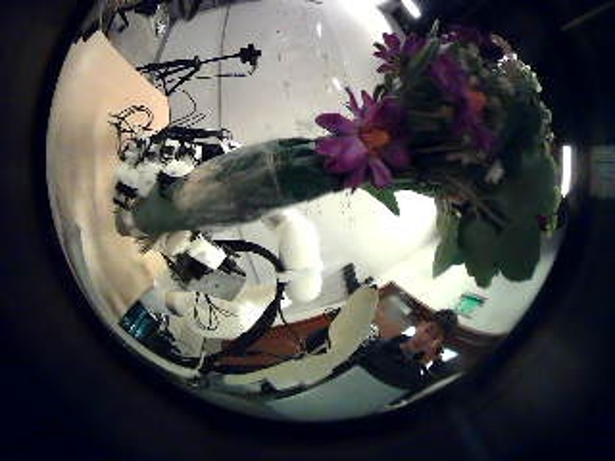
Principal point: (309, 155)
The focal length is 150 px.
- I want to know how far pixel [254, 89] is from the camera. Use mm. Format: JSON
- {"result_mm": 1162}
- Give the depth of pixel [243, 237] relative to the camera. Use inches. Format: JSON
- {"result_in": 39.6}
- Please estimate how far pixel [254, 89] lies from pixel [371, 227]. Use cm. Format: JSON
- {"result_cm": 162.9}
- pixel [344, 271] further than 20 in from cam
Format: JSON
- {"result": true}
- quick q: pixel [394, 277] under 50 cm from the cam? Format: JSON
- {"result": false}
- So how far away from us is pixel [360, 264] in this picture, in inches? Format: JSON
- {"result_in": 42.4}
